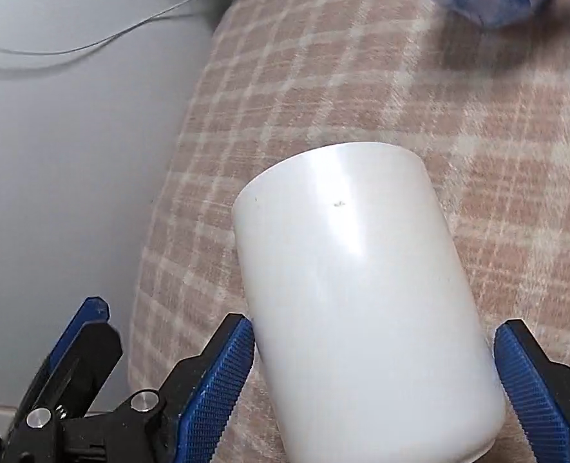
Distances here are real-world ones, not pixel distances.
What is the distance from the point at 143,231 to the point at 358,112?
33.0cm

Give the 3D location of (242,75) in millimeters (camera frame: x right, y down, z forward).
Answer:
(-41, -134, 327)

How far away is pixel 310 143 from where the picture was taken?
24.1 cm

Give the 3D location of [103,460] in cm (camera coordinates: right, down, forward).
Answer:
(-4.2, 4.8, 6.9)

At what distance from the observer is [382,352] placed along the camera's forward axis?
0.091 m

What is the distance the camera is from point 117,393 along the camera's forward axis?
0.444 meters

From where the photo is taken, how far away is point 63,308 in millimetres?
407

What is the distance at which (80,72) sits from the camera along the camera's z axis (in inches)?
14.58

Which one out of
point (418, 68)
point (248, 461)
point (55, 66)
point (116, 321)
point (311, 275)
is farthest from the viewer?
point (116, 321)

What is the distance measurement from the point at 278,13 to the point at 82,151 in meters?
0.253

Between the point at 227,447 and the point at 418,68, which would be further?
the point at 227,447

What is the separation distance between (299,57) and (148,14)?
251 mm

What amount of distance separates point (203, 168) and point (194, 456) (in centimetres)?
28.2

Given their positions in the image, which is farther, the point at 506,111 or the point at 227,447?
the point at 227,447

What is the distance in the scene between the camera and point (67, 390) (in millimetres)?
120

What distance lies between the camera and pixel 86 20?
355 mm

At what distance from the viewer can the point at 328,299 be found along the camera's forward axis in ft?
0.325
